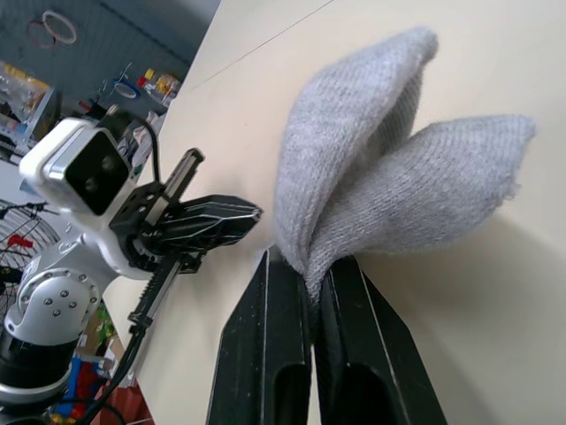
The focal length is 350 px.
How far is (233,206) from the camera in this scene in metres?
0.20

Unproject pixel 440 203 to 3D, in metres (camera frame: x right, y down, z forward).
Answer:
(0.030, -0.001, 0.065)

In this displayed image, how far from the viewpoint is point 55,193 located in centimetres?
19.5

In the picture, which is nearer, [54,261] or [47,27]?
[54,261]

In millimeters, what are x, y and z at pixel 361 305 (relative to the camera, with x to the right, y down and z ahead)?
(15, 17, 64)

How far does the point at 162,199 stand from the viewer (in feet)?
0.75

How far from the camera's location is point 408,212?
6.8 cm

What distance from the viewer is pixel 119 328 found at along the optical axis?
41.2 centimetres

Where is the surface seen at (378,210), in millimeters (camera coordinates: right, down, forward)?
(19, 0, 69)

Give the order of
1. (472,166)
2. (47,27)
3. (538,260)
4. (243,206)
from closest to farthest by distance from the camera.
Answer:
(472,166)
(538,260)
(243,206)
(47,27)

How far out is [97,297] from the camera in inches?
11.18

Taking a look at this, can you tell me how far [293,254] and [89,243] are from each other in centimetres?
24.0

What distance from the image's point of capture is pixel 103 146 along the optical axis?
20.9 centimetres

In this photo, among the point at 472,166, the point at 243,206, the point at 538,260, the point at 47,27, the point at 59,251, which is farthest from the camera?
the point at 47,27

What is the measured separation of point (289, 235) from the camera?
0.07 metres

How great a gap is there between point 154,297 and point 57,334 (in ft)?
0.39

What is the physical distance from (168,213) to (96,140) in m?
0.06

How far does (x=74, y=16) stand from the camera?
95.6cm

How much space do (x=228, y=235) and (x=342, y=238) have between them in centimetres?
14.1

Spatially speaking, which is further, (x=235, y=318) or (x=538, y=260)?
(x=538, y=260)

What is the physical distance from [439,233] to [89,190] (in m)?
0.20

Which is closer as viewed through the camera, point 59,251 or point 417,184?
point 417,184

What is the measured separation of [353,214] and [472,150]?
0.03 m
